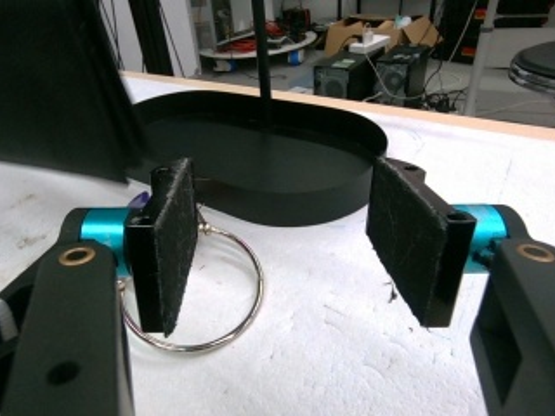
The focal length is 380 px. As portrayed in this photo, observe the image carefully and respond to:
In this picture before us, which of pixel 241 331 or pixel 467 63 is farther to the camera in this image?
pixel 467 63

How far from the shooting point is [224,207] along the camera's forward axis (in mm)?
287

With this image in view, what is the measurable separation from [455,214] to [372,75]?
5.792 ft

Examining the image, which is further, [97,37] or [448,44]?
[448,44]

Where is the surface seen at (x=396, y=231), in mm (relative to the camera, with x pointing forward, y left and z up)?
(98, -30, -6)

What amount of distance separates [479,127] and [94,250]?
0.399 metres

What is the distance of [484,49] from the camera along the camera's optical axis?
153.5 centimetres

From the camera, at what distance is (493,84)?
217.4 cm

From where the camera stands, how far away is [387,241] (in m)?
0.103

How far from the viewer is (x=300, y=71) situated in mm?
2720

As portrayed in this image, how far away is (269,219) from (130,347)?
0.125 meters

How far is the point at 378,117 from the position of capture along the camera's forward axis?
1.382 feet

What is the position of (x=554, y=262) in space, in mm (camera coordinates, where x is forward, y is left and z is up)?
(71, -50, -10)

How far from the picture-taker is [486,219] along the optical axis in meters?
0.085

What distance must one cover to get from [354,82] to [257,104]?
4.307ft

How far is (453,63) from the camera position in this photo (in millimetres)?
2562

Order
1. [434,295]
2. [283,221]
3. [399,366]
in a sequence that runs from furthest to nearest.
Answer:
1. [283,221]
2. [399,366]
3. [434,295]
